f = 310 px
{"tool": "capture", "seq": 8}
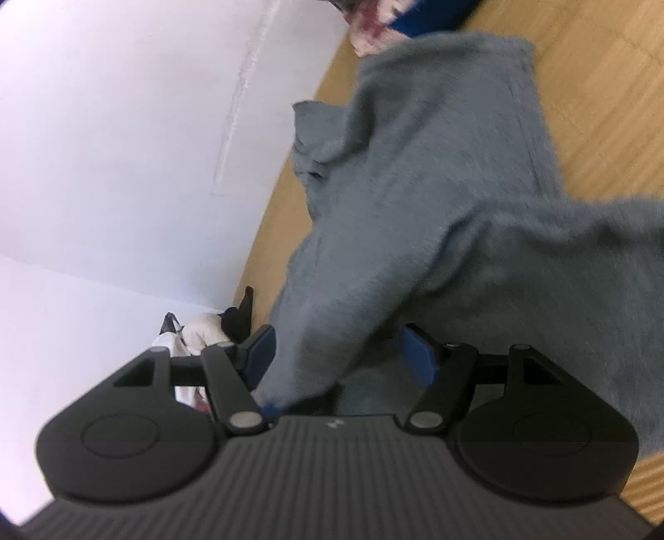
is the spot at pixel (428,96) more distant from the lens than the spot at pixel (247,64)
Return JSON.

{"estimate": false}

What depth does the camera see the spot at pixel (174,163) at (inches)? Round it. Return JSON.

{"estimate_in": 25}

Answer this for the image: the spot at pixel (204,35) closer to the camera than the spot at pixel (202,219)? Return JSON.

{"estimate": true}

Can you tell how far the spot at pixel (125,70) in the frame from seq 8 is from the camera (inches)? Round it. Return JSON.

{"estimate_in": 16}

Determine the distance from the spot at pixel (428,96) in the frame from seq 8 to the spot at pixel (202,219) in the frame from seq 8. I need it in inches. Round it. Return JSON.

{"estimate_in": 27}

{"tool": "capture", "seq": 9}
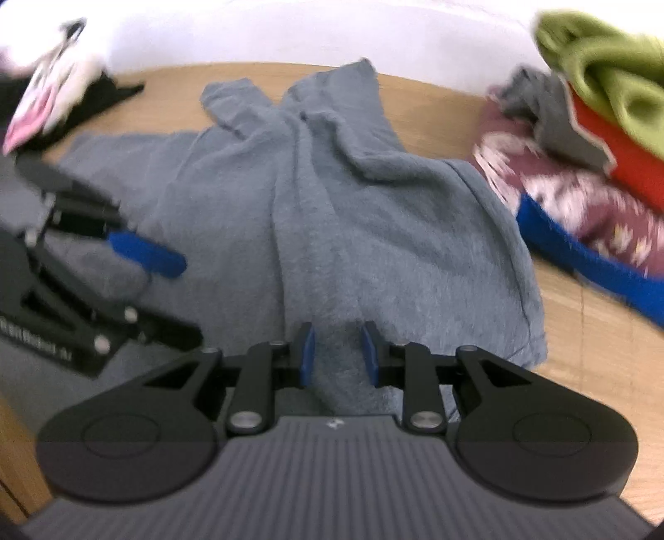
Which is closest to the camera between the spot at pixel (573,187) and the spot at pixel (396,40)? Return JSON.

{"estimate": "spot at pixel (573,187)"}

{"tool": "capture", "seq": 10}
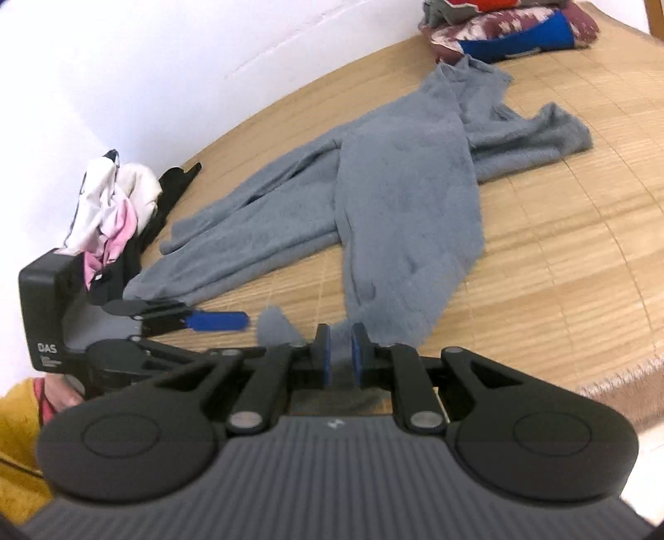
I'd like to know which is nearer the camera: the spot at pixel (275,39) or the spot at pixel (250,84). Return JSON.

{"estimate": "spot at pixel (275,39)"}

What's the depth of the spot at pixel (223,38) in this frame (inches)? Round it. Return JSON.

{"estimate_in": 22}

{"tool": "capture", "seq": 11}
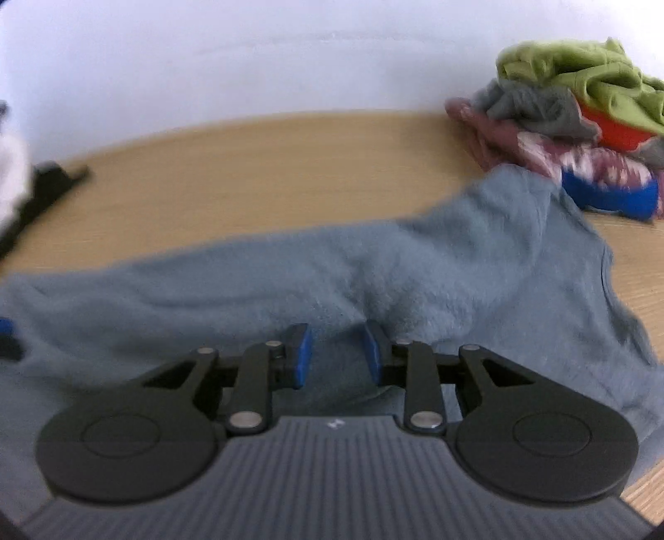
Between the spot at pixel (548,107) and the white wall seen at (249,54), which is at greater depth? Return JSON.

{"estimate": "white wall seen at (249,54)"}

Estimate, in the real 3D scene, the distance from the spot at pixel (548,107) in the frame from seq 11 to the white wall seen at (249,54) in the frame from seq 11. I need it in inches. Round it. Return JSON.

{"estimate_in": 19}

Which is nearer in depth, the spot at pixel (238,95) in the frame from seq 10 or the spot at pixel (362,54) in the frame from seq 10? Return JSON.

{"estimate": "spot at pixel (362,54) in the frame from seq 10"}

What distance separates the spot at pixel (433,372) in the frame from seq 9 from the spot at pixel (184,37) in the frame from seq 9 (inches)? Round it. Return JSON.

{"estimate_in": 34}

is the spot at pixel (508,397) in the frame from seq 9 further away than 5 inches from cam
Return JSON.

{"estimate": false}

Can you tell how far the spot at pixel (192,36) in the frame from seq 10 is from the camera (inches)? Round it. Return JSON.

{"estimate_in": 22}

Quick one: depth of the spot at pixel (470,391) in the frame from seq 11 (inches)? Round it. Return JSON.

{"estimate_in": 3}

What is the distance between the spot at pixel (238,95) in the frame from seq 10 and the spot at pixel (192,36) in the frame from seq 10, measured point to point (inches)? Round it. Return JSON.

{"estimate_in": 9}

